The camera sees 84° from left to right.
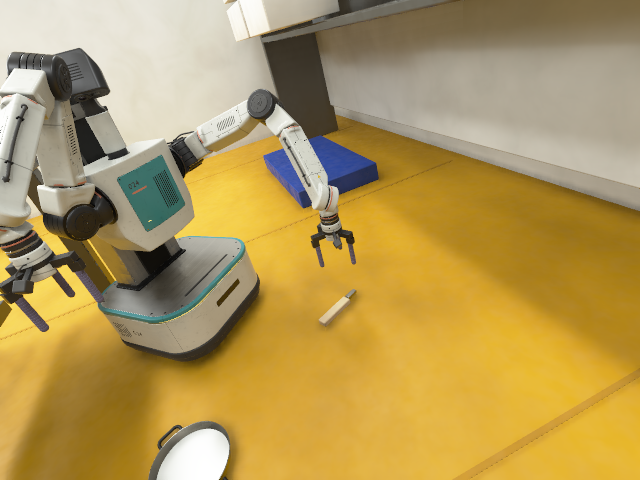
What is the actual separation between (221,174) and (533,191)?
8.113ft

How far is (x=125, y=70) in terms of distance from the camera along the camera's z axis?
330.0cm

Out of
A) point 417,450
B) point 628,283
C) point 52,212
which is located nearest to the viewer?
point 417,450

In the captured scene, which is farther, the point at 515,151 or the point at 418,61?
the point at 418,61

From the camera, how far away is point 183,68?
3.451 meters

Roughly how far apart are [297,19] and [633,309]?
1.794 metres

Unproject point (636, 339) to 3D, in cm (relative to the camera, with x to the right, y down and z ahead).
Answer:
(88.2, 27.7, 99.6)

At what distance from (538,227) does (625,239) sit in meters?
0.285

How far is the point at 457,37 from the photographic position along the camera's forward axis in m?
1.618

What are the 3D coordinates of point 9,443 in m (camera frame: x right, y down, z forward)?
(-1.060, 0.695, 1.220)

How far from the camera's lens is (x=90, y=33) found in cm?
310.5

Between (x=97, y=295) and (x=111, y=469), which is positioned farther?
(x=111, y=469)

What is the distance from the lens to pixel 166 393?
1.239 metres

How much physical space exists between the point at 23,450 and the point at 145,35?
3.335m

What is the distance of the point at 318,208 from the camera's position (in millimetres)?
1143

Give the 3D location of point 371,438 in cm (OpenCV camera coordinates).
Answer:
(13.6, 52.4, 94.3)

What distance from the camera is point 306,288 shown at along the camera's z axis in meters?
1.545

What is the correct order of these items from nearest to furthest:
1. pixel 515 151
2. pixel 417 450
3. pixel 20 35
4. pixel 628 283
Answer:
pixel 417 450, pixel 628 283, pixel 515 151, pixel 20 35

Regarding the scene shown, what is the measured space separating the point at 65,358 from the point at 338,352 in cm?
121.0

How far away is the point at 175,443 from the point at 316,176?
914 mm

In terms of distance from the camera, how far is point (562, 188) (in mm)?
1720

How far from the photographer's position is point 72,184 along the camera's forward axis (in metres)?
0.952

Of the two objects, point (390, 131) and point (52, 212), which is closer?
point (52, 212)
